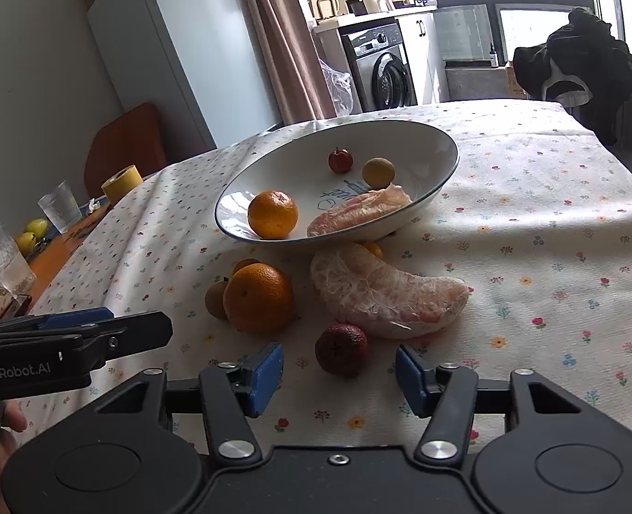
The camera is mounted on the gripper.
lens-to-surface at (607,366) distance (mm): 115
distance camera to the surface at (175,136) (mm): 1123
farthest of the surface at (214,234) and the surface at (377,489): surface at (214,234)
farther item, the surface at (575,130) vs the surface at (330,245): surface at (575,130)
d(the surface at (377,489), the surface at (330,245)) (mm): 168
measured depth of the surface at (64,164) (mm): 1098
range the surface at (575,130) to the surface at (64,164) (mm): 1571
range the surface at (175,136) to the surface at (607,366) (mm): 1294
